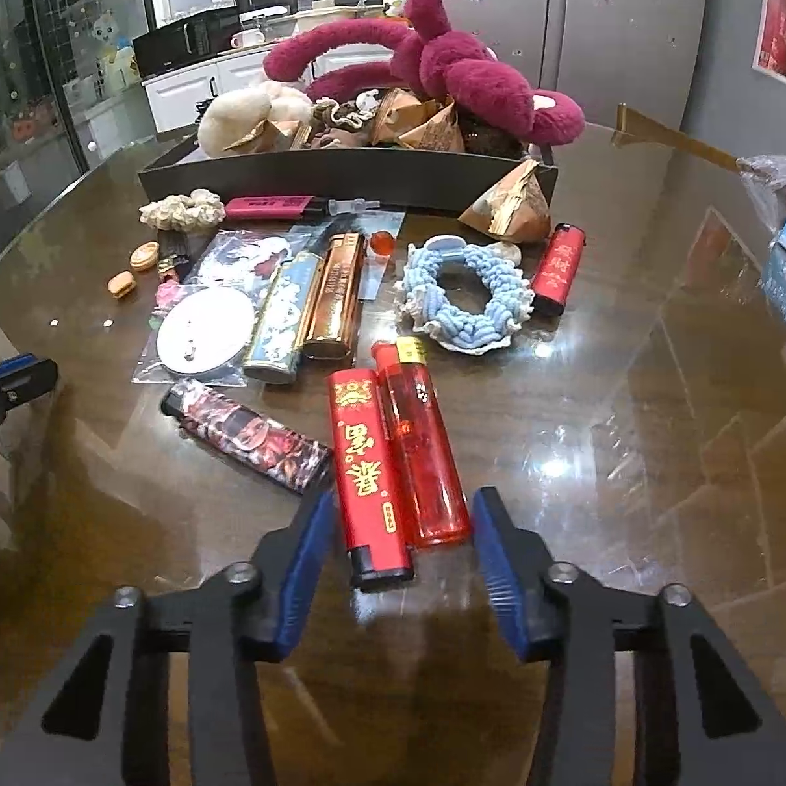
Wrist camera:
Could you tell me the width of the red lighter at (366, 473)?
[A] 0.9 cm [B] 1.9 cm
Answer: [B]
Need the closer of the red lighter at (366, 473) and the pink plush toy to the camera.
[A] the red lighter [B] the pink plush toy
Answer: [A]
